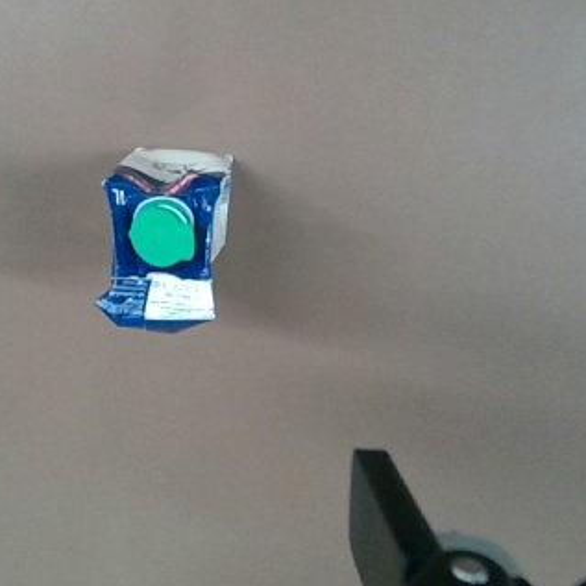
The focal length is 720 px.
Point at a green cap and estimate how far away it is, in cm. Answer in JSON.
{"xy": [163, 220], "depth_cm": 33.7}
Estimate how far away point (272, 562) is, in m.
0.594
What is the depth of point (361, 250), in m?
0.549
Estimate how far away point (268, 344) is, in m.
0.566
